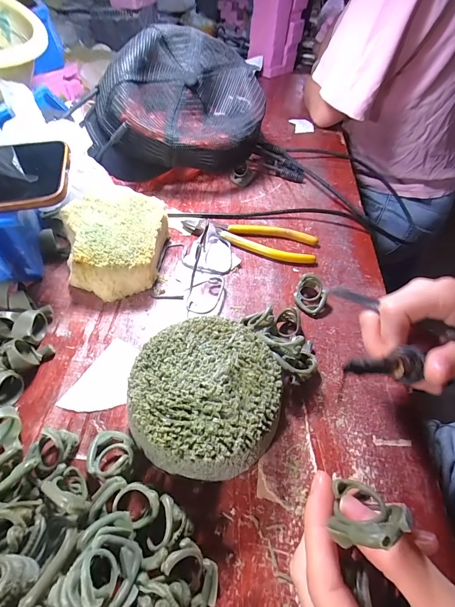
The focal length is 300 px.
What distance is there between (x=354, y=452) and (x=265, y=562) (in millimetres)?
92

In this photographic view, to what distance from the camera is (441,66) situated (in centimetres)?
42.2

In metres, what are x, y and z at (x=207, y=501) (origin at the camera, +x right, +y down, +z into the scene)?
(-0.013, 0.127, 0.193)

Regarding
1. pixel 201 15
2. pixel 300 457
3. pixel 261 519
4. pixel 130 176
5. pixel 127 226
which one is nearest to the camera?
pixel 261 519

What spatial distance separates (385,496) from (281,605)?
3.59 inches

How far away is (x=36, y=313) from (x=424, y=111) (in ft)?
1.98

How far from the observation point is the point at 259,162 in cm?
43.8

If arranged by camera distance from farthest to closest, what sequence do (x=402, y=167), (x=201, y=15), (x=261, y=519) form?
(x=201, y=15), (x=402, y=167), (x=261, y=519)

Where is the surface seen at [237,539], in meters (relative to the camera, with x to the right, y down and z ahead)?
(0.006, 0.142, 0.181)

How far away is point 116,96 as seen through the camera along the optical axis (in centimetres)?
32.7

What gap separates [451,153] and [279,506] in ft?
2.10

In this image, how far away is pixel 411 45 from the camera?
39.6 cm

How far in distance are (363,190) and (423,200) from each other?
11.6cm

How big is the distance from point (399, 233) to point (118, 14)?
0.78 metres

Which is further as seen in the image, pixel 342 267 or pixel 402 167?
pixel 402 167

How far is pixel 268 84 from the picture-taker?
0.70m

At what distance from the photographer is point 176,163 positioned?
0.36 metres

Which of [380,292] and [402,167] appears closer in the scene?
[380,292]

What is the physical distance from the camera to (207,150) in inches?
14.11

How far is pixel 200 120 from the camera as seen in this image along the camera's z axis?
39.3 centimetres

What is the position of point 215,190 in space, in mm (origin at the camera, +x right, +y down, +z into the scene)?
(-16, -156, 413)

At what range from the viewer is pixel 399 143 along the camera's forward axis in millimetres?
525

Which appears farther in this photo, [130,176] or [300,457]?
[130,176]
